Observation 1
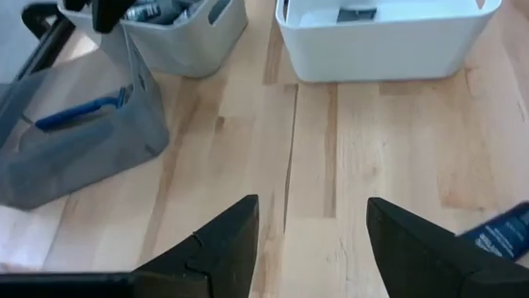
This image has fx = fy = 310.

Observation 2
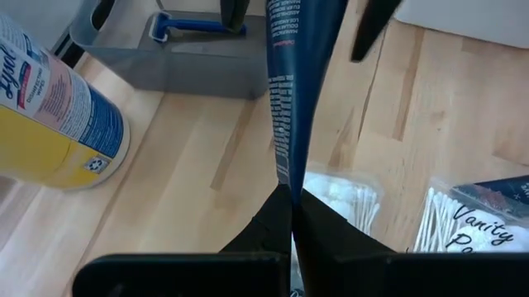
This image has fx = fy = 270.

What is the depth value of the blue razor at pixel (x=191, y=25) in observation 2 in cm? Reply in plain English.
From where the picture was taken, the blue razor at pixel (x=191, y=25) in observation 2 is about 32.9 centimetres away.

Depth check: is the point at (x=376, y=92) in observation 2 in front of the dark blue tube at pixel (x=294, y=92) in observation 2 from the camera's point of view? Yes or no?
no

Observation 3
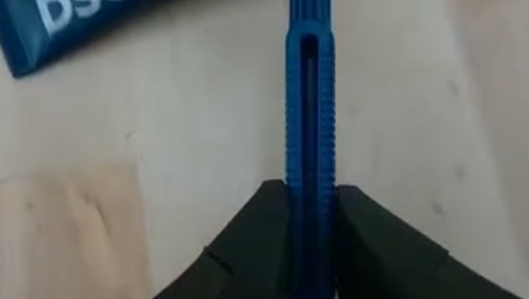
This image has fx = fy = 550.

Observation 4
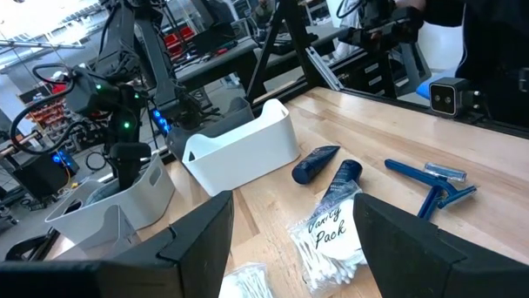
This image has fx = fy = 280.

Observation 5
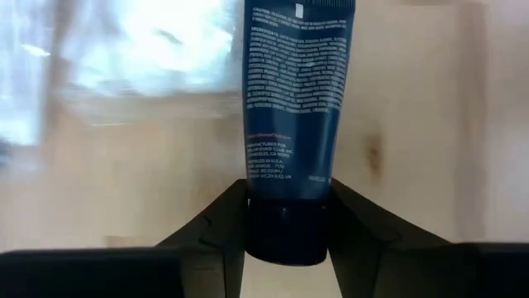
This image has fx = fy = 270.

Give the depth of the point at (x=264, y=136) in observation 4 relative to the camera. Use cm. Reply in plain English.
The point at (x=264, y=136) in observation 4 has a depth from the camera of 42.5 centimetres.

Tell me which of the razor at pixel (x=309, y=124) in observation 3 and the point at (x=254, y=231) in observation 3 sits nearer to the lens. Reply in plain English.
Of the razor at pixel (x=309, y=124) in observation 3 and the point at (x=254, y=231) in observation 3, the lower depth value goes to the point at (x=254, y=231) in observation 3.

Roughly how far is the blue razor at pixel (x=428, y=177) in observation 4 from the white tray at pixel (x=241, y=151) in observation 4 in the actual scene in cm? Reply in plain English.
A straight line from the blue razor at pixel (x=428, y=177) in observation 4 to the white tray at pixel (x=241, y=151) in observation 4 would be 24.9 centimetres long.

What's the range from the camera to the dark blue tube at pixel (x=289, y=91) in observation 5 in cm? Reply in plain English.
Along the camera's viewing axis, the dark blue tube at pixel (x=289, y=91) in observation 5 is 8.8 centimetres out.

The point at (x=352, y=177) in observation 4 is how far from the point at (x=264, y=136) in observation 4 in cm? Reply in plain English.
The point at (x=264, y=136) in observation 4 and the point at (x=352, y=177) in observation 4 sit about 15.2 centimetres from each other.

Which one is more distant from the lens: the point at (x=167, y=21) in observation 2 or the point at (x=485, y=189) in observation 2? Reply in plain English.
Between the point at (x=485, y=189) in observation 2 and the point at (x=167, y=21) in observation 2, the one that lies farther from the camera is the point at (x=167, y=21) in observation 2.

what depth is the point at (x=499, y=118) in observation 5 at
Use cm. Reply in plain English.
The distance between the camera and the point at (x=499, y=118) in observation 5 comes out to 11.8 centimetres.

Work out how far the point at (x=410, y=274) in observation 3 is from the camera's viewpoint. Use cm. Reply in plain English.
Relative to the camera, the point at (x=410, y=274) in observation 3 sits at a depth of 7.1 centimetres.

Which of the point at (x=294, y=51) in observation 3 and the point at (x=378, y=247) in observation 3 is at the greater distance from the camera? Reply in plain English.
Between the point at (x=294, y=51) in observation 3 and the point at (x=378, y=247) in observation 3, the object deeper in the scene is the point at (x=294, y=51) in observation 3.

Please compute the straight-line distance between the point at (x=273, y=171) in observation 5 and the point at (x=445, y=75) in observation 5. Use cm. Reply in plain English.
Taking depth into account, the point at (x=273, y=171) in observation 5 and the point at (x=445, y=75) in observation 5 are 9.6 centimetres apart.

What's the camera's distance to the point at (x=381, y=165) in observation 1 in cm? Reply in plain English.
The estimated depth of the point at (x=381, y=165) in observation 1 from the camera is 28.1 centimetres.

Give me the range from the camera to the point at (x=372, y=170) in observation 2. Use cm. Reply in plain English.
Relative to the camera, the point at (x=372, y=170) in observation 2 sits at a depth of 27.1 centimetres.

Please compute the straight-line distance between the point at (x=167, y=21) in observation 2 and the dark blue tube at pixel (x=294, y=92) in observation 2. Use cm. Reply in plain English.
Measured point to point, the point at (x=167, y=21) in observation 2 and the dark blue tube at pixel (x=294, y=92) in observation 2 are 31.4 centimetres apart.

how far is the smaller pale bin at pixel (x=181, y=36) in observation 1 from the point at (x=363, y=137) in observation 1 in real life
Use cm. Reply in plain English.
The smaller pale bin at pixel (x=181, y=36) in observation 1 lies at a distance from the point at (x=363, y=137) in observation 1 of about 21.3 centimetres.

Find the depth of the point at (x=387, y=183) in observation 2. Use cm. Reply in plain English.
Along the camera's viewing axis, the point at (x=387, y=183) in observation 2 is 26.6 centimetres out.

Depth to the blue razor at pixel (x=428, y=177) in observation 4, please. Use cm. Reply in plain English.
Measured from the camera, the blue razor at pixel (x=428, y=177) in observation 4 is 29.0 centimetres away.

